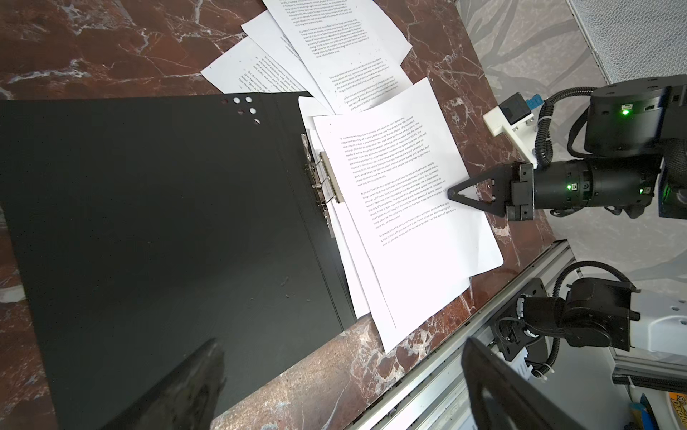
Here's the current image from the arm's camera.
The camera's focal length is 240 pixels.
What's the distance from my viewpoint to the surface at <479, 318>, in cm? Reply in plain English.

The surface at <479, 318> lies at roughly 41.4 cm from the camera.

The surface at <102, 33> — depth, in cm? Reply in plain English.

The range from the camera to the surface at <102, 33> is 25.4 cm.

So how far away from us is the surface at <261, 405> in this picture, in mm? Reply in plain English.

The camera is separated from the surface at <261, 405> by 239 mm.

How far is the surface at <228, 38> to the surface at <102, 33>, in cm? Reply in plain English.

Measured in 3D, the distance from the surface at <228, 38> to the surface at <102, 33> is 12.8 cm.

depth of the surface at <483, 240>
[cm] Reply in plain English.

The estimated depth of the surface at <483, 240> from the camera is 46.5 cm.

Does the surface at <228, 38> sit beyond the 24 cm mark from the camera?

yes

